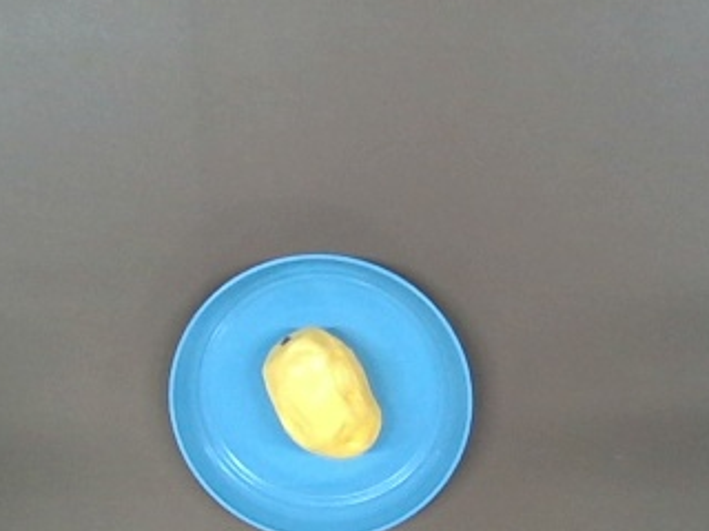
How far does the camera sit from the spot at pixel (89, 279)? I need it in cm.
56.8 cm.

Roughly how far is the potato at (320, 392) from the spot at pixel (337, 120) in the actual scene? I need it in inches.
My estimate is 6.7 in.

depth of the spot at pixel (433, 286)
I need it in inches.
21.9 in from the camera.

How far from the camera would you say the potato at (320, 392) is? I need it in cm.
52.2 cm from the camera.

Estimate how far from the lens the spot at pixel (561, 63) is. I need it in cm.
Its depth is about 53.0 cm.

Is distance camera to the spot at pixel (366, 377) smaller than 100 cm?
yes

